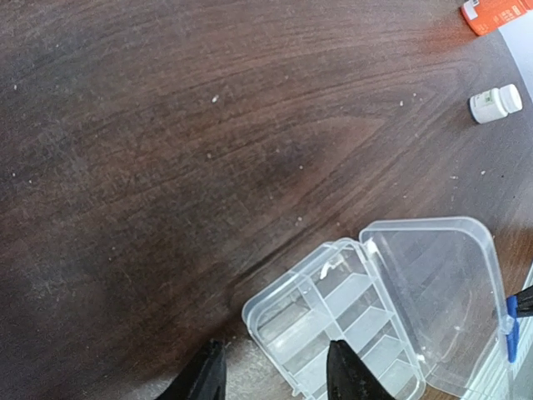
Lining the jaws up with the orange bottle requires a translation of 0.274 metres right and 0.220 metres up.
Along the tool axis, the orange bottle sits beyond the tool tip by 0.257 metres.
